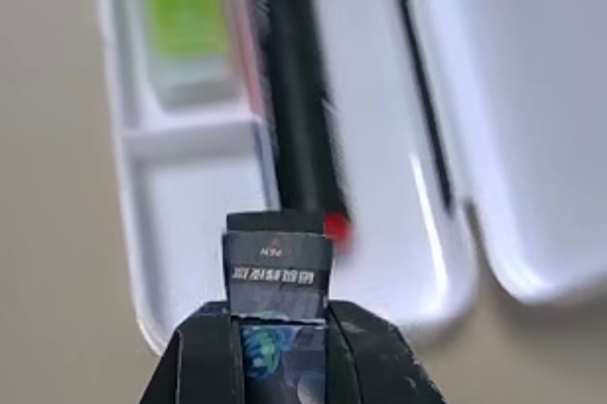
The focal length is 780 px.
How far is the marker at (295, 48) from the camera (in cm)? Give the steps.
Actual size ~ 1.6 cm
Opposite edges: (261, 54), (319, 45)
Apparent size = sqrt((319 - 261)**2 + (54 - 45)**2) = 59 px
Depth = focal length * actual size / apparent size = 780 * 1.6 / 59 = 21.2 cm
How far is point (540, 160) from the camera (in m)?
0.182
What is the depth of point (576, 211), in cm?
17.2
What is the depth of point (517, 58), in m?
0.190
